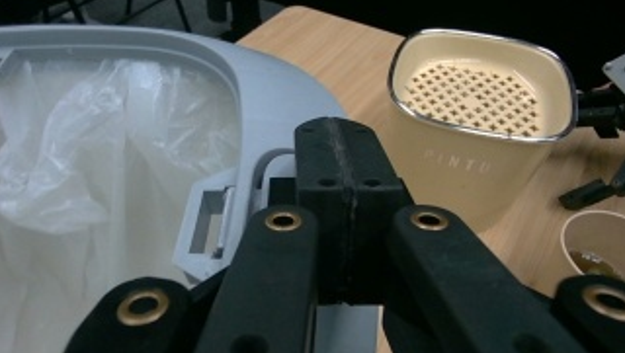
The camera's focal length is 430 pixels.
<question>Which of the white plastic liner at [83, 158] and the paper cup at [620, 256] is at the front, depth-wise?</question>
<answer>white plastic liner</answer>
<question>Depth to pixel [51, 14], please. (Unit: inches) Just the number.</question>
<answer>72.1</answer>
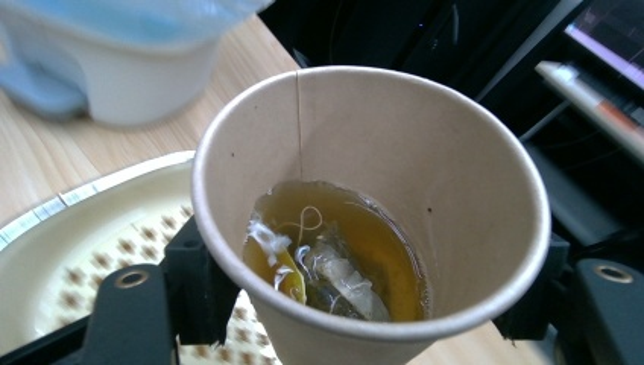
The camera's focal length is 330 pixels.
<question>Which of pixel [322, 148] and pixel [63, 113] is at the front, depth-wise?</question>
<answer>pixel [322, 148]</answer>
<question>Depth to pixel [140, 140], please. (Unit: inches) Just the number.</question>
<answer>13.3</answer>
